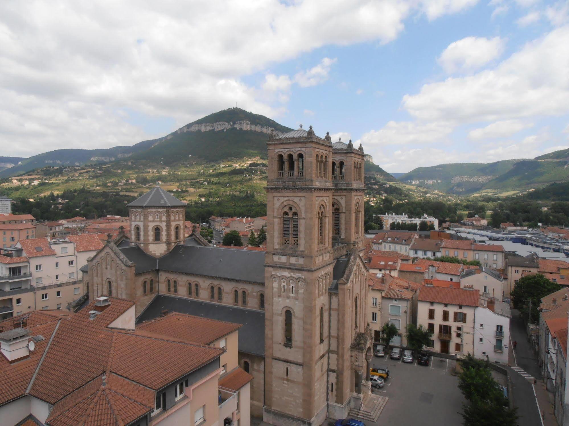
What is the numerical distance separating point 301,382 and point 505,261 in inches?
2417

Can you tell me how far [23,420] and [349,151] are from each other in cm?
2828

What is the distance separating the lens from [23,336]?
1625 centimetres

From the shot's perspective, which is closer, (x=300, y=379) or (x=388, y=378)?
(x=300, y=379)

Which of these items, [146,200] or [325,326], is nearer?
[325,326]

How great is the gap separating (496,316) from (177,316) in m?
33.9

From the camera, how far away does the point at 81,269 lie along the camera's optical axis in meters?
44.3

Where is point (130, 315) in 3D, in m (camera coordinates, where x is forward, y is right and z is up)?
(21.47, -8.99, -6.02)

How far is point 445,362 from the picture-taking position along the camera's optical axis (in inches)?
1608

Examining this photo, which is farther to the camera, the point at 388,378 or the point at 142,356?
the point at 388,378

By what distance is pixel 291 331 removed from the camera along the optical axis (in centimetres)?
2708

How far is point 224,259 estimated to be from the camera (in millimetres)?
35281

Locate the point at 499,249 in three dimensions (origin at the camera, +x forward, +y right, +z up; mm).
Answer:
(73938, 43270, -7278)

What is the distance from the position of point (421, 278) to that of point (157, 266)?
41.9 metres

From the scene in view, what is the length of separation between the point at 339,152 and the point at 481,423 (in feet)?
77.1

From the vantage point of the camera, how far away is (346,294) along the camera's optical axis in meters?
28.6

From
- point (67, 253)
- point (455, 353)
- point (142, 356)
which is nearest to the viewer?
point (142, 356)

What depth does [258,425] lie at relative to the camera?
27.7m

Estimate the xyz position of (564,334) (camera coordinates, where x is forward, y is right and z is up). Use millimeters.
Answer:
(29844, 22762, -9901)

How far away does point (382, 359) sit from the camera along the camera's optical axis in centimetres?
4147

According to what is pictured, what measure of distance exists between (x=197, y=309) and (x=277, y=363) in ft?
33.6

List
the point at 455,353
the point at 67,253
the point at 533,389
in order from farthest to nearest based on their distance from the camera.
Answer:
the point at 67,253
the point at 455,353
the point at 533,389

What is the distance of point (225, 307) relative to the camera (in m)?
33.7
